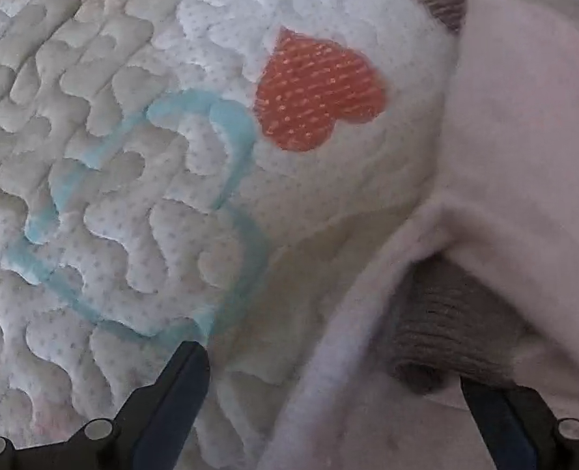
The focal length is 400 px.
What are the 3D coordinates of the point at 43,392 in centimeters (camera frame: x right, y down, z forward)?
(-8.3, 5.1, 10.7)

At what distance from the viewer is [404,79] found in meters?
0.168

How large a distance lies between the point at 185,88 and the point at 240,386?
113 mm

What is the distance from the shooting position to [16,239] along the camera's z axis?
0.394 ft

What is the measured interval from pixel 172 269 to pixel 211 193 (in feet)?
0.099

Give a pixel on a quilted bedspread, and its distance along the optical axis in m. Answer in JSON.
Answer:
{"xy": [34, 116], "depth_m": 0.133}

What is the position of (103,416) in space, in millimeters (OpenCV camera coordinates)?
(-62, 58, 110)

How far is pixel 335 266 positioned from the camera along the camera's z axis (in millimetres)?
141

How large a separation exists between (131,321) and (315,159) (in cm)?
8.9

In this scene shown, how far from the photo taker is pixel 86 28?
0.480ft

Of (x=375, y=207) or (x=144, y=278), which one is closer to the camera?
(x=144, y=278)

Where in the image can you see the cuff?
(442, 331)

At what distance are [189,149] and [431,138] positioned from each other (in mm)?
101

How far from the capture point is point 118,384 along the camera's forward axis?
0.377ft

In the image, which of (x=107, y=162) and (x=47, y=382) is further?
(x=107, y=162)

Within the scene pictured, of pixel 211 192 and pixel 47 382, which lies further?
pixel 211 192

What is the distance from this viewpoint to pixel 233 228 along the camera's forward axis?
0.139m

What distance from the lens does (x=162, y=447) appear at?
0.078 metres

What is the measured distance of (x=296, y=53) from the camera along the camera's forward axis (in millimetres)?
163
